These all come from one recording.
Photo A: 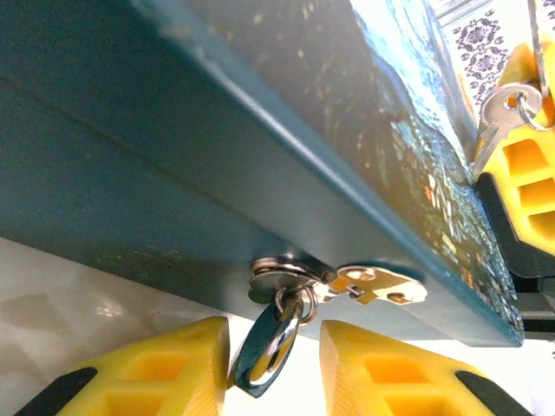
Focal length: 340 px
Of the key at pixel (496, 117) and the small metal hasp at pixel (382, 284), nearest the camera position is the small metal hasp.
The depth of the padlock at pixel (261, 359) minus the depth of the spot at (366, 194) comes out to 30 mm.
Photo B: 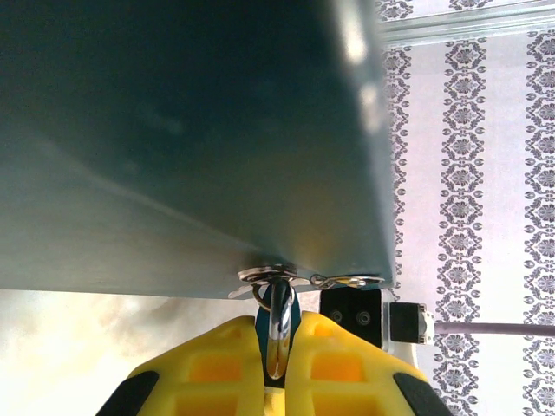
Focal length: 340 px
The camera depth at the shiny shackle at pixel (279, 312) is 78 mm.
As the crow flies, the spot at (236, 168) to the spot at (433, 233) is 662 mm.
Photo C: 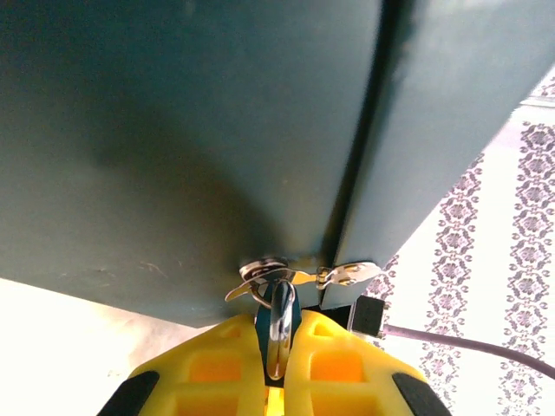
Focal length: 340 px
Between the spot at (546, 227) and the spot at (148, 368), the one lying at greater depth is the spot at (546, 227).
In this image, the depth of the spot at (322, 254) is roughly 86 mm.
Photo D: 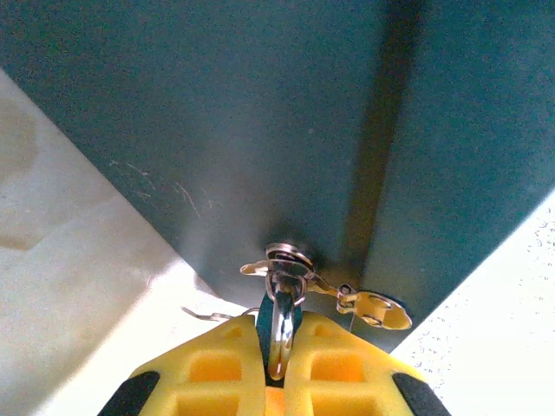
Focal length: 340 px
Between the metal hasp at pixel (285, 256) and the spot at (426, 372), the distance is 663 mm.
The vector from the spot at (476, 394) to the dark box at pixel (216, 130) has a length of 726 mm.
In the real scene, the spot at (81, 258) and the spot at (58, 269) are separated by 6 mm, point to point.
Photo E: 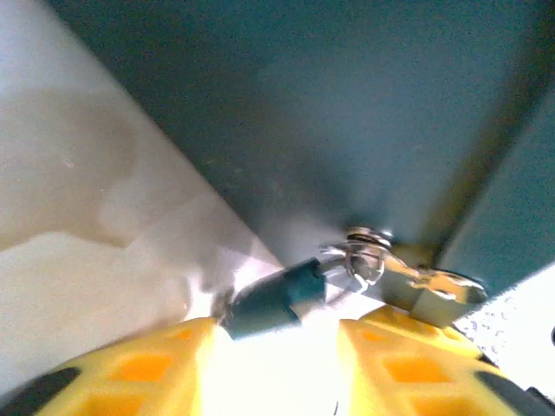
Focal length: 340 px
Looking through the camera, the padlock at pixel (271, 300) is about 98 mm away.
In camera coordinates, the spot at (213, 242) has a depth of 104 mm.
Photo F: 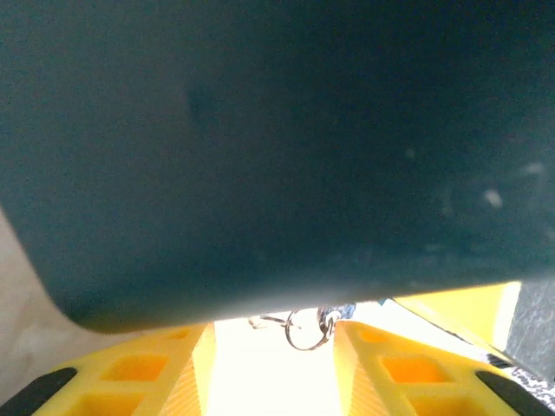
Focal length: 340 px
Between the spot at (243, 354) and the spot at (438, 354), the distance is 73 mm.
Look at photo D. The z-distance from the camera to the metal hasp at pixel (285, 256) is 78 mm.
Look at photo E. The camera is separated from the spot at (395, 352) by 72 mm.
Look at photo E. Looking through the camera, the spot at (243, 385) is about 155 mm away.
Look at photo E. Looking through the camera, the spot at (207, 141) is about 73 mm away.
